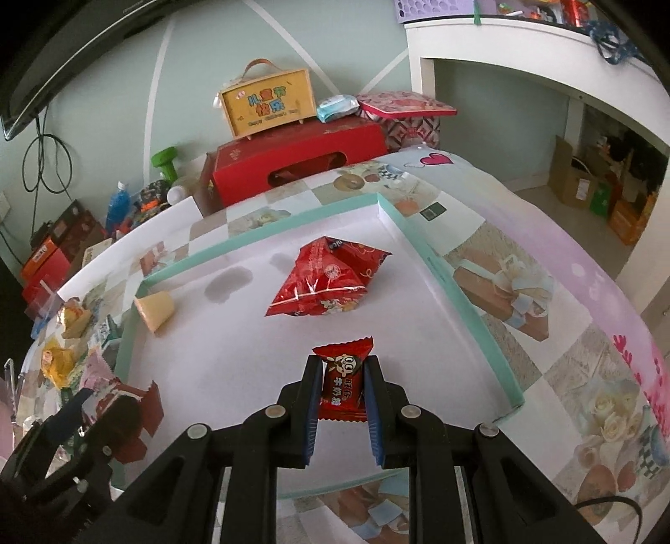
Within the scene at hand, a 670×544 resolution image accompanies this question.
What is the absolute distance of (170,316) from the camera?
23.4 centimetres

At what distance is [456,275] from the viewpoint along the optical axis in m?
0.202

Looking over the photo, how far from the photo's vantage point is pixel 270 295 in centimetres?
22.6

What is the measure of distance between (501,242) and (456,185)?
140mm

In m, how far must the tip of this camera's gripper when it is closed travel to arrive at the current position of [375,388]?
0.039

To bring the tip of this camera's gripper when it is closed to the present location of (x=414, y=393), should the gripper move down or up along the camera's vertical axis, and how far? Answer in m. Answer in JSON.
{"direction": "down", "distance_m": 0.026}

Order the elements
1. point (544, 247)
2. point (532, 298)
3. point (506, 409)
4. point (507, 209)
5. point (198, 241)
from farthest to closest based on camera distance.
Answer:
point (198, 241) → point (507, 209) → point (544, 247) → point (532, 298) → point (506, 409)

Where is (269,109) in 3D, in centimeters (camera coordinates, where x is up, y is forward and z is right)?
(41.8, 45.5, -15.6)

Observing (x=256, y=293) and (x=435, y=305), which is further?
(x=256, y=293)

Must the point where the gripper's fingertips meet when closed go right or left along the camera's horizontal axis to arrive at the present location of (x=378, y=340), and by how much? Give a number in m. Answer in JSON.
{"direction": "right", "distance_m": 0.027}

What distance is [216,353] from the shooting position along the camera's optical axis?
19.7 centimetres

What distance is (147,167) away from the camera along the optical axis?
1.603 ft

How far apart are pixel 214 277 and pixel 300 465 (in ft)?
0.790

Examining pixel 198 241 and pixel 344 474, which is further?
pixel 198 241

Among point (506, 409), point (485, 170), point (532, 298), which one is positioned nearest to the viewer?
point (506, 409)

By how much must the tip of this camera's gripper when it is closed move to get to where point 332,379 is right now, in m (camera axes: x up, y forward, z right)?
(-0.002, -0.017, -0.004)

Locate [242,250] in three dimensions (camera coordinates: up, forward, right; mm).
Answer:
(48, 258, -103)

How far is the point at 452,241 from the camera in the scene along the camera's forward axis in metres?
0.222

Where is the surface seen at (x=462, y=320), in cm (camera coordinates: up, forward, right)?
(-1.8, 16.7, 8.7)

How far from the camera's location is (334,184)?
1.105ft

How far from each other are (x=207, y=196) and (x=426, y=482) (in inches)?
20.00

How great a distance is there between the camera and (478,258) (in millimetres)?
200

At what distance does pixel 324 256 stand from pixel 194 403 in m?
0.154

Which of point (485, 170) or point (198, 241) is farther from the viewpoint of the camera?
point (485, 170)

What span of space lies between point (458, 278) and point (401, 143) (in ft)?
1.546

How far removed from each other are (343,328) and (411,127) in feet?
1.781

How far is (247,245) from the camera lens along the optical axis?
0.257 meters
